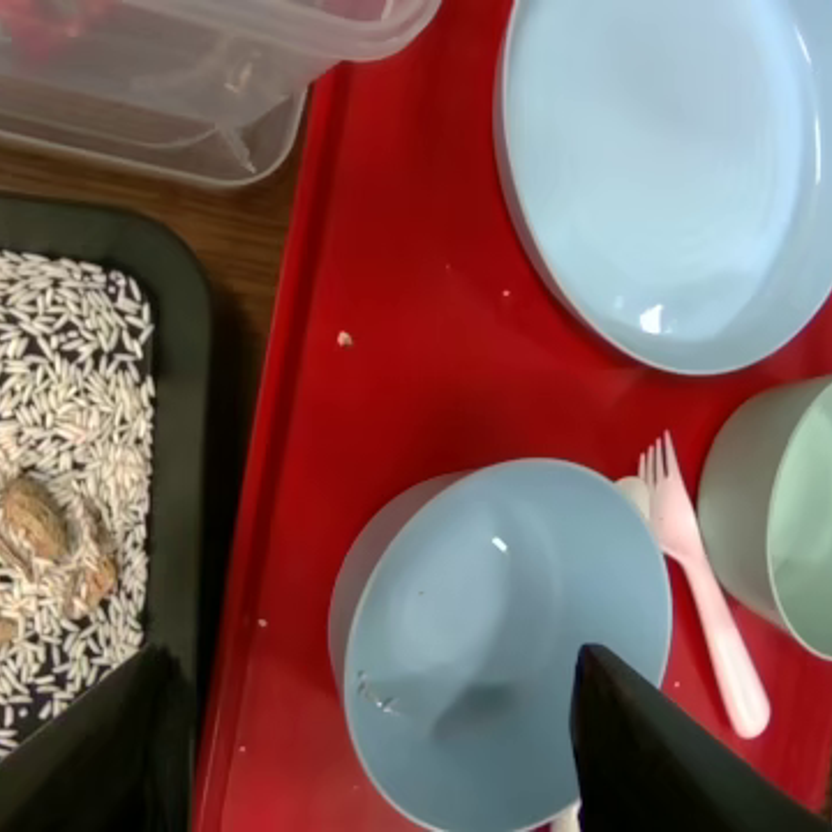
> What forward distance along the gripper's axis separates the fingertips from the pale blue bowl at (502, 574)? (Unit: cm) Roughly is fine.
15 cm
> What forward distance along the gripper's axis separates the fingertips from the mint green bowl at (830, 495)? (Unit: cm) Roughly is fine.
22 cm
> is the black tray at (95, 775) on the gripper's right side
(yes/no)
No
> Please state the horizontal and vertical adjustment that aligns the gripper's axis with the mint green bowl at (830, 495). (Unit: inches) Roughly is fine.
Right by 8 in, down by 4 in
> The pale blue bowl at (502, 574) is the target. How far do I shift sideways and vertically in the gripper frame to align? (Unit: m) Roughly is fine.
Right by 0.04 m, down by 0.10 m
